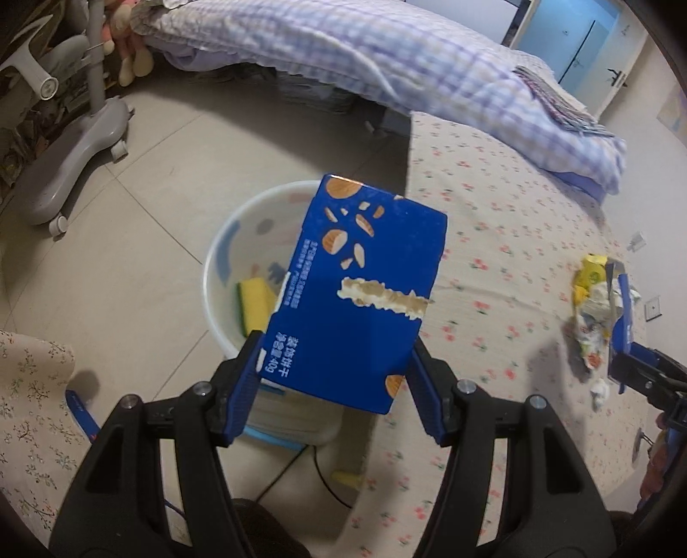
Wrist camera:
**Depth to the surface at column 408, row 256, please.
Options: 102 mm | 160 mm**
102 mm

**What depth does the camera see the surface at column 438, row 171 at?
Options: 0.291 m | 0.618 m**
0.291 m

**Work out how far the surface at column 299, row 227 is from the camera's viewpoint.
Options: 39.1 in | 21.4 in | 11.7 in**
11.7 in

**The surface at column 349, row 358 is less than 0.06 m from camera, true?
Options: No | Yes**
No

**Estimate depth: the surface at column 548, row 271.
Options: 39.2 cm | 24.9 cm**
24.9 cm

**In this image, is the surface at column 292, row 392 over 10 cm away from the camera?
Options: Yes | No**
Yes

